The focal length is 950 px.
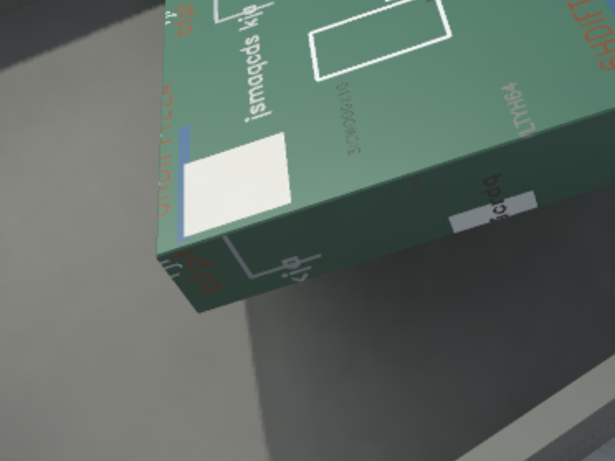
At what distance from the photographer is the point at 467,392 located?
427 millimetres

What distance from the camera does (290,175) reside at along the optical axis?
373 millimetres

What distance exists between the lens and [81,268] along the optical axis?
0.471 metres

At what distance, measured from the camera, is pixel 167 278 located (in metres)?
0.466

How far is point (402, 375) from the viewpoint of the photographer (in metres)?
0.433
